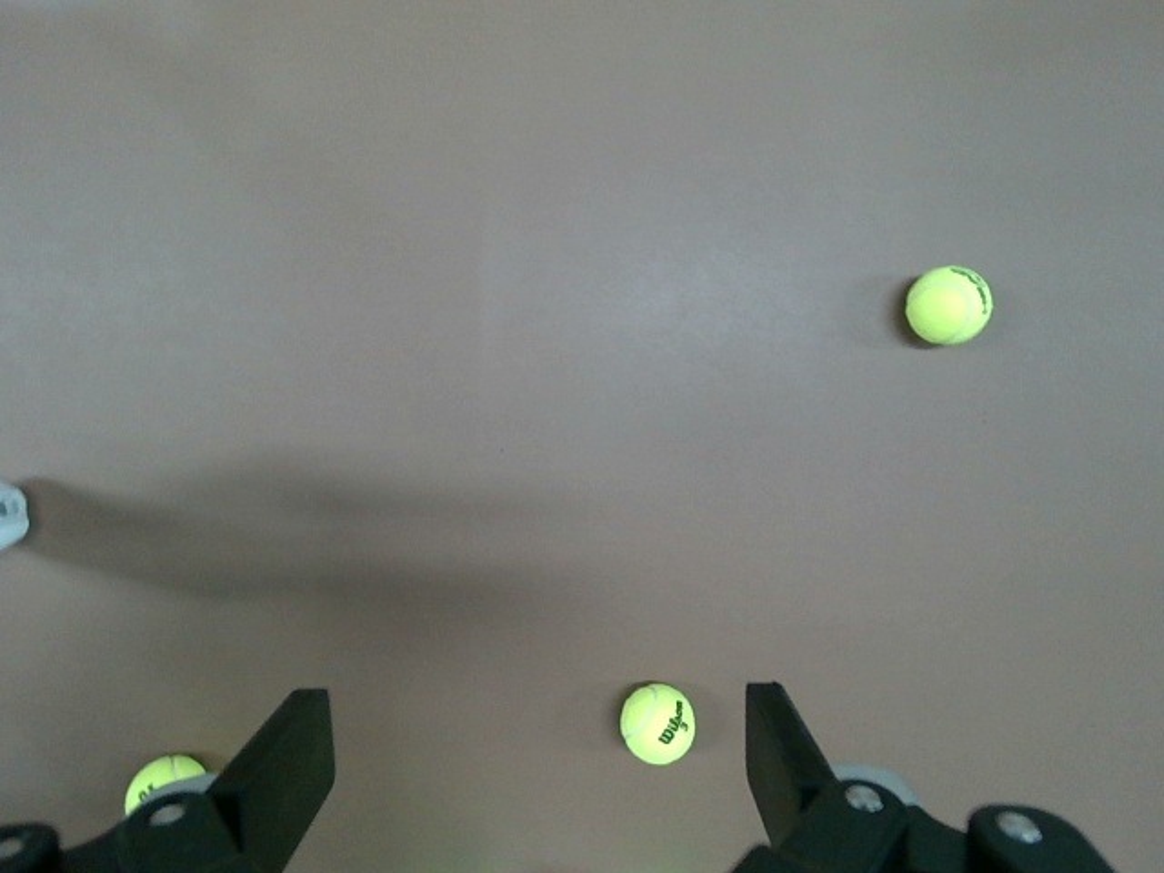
> For the ball at (657,722), is its width over 4 inches?
No.
